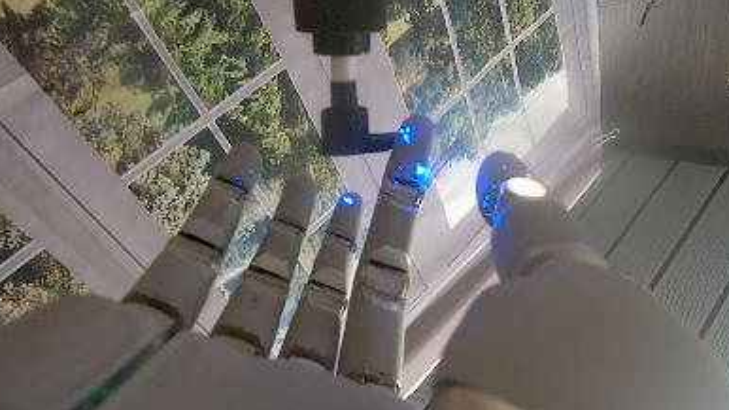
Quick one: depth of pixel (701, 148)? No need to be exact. 181 centimetres
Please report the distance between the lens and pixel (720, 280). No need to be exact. 136 centimetres
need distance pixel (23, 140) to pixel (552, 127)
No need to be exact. 86 centimetres
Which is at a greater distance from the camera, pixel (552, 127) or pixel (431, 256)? Pixel (552, 127)
